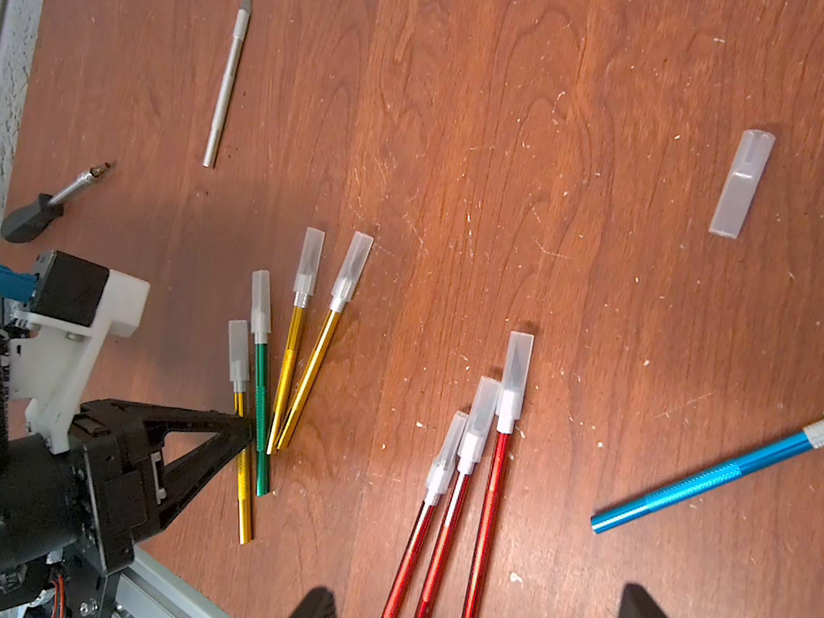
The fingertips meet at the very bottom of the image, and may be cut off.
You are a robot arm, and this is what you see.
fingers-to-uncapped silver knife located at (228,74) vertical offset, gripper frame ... up by 84 mm
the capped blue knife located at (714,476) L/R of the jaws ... right
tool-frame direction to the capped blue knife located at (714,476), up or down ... down
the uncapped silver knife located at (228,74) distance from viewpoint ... 373 mm
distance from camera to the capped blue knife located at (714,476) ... 203 mm
